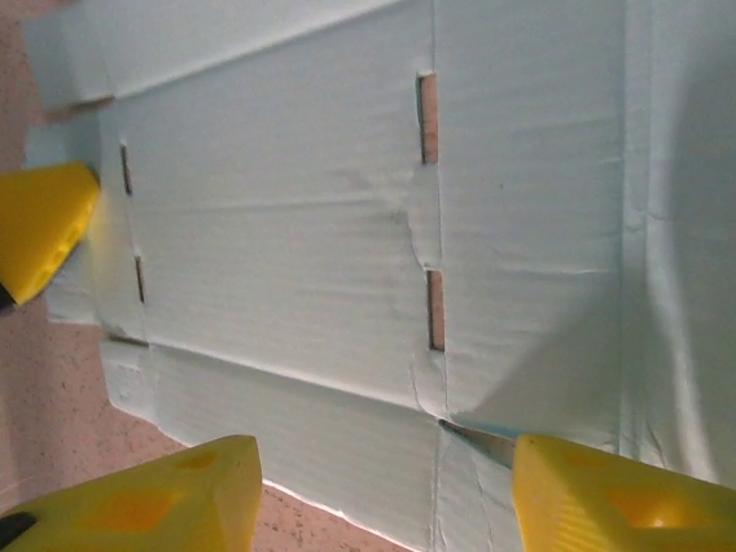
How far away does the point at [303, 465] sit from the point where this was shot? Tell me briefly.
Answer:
That's 167 mm.
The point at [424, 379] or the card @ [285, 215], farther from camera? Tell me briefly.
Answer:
the card @ [285, 215]
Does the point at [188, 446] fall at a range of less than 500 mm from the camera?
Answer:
yep
